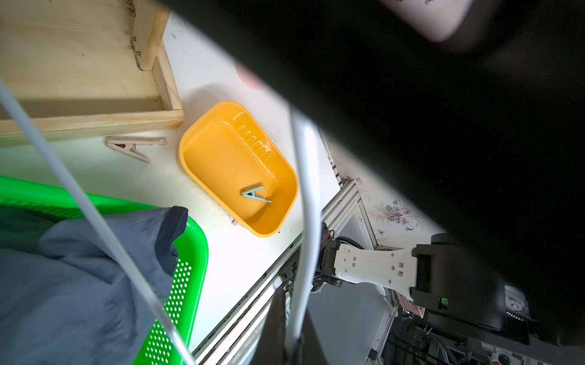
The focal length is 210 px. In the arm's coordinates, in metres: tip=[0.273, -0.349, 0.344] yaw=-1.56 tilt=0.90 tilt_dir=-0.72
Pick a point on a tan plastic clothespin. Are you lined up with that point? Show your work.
Tan plastic clothespin: pixel (122, 145)
Spot straight below the gripper: (161, 237)
Offset right in the picture ≈ -0.066 m
Offset up in the picture ≈ 0.137 m
Picture right, in the arm's axes = (cos(yaw), sin(yaw)) = (cos(-1.56), sin(-1.56)) = (0.011, -1.000)
Picture up, in the arm's axes = (-sin(yaw), cos(yaw)) = (1.000, 0.011)
Move = offset right × picture right + offset up × picture up = -0.066 × (0.011, -1.000) + 0.137 × (1.000, 0.011) = (0.136, 0.068) m
Goal = tip + move = (0.273, -0.349) + (0.136, 0.068) = (0.409, -0.281) m
Length of the move = √(0.136² + 0.068²) = 0.152 m
Lined up (within 0.02 m)? 0.152 ≥ 0.02, so no
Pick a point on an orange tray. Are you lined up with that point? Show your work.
Orange tray: pixel (232, 160)
Spot straight below the gripper: (161, 237)
Offset right in the picture ≈ 0.118 m
Offset up in the picture ≈ 0.143 m
Picture right, in the arm's axes = (cos(yaw), sin(yaw)) = (cos(-1.56), sin(-1.56)) = (0.011, -1.000)
Picture up, in the arm's axes = (-sin(yaw), cos(yaw)) = (1.000, 0.011)
Move = offset right × picture right + offset up × picture up = 0.118 × (0.011, -1.000) + 0.143 × (1.000, 0.011) = (0.144, -0.116) m
Goal = tip + move = (0.273, -0.349) + (0.144, -0.116) = (0.417, -0.465) m
Length of the move = √(0.144² + (-0.116)²) = 0.185 m
Lined up (within 0.02 m)? 0.185 ≥ 0.02, so no
